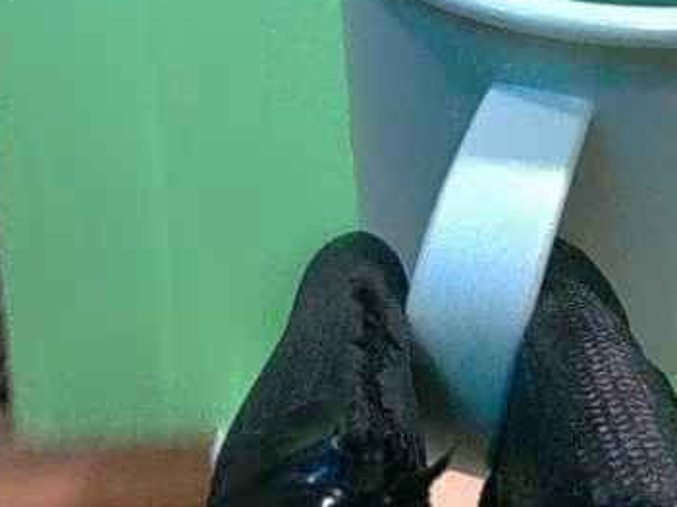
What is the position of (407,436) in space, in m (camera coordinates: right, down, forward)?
(0.006, 0.014, 0.063)

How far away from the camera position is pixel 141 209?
0.348 metres

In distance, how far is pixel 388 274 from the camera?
0.262 ft

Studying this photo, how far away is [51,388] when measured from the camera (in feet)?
1.224

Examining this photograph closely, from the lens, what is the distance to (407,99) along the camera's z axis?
98mm

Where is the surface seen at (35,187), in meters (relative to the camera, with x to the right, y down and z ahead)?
(-0.131, -0.029, 0.346)

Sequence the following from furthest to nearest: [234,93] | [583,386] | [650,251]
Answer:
[234,93]
[650,251]
[583,386]

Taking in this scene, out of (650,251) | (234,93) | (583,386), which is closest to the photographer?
(583,386)

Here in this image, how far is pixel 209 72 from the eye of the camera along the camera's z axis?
330mm

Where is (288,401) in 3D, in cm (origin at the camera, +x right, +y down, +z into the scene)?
(-0.4, 1.2, 6.5)

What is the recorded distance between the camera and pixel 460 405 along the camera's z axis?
0.074m

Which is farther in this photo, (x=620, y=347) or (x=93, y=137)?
(x=93, y=137)

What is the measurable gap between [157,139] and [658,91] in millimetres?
283

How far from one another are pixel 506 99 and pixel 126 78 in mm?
277

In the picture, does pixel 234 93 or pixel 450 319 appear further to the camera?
pixel 234 93

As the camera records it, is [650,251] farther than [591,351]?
Yes

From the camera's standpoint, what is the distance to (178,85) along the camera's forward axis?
33.2 cm

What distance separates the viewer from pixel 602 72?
0.260 feet

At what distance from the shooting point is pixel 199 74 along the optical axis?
1.084 ft

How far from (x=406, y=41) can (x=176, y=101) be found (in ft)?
0.844

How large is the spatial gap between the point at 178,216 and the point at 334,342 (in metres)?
0.289
